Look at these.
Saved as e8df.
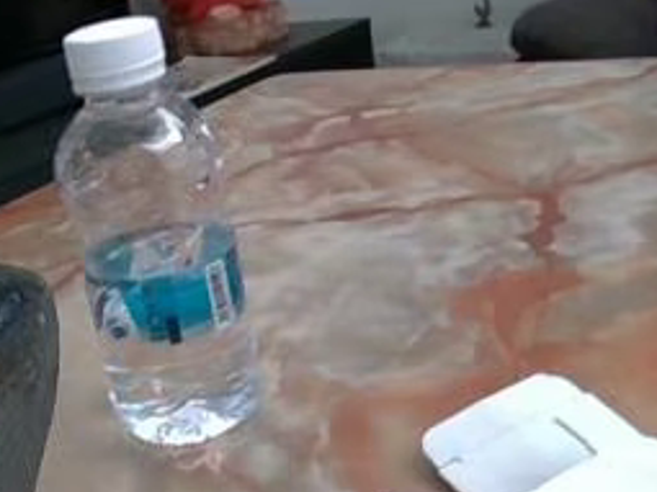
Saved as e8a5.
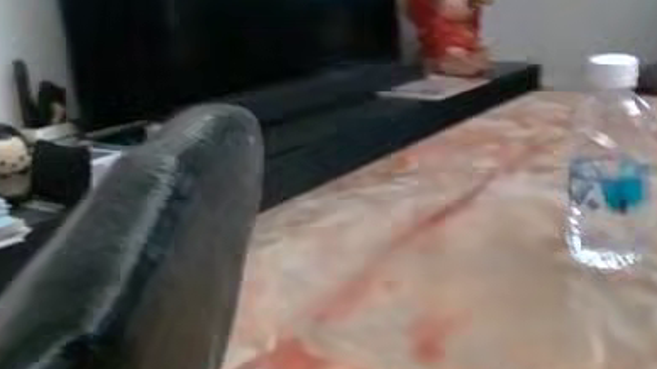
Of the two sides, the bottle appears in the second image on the right.
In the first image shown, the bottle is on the left.
